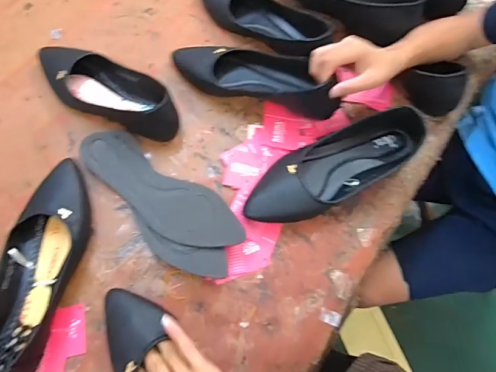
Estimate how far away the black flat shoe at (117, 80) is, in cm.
54.3
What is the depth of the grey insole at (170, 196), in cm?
48.6
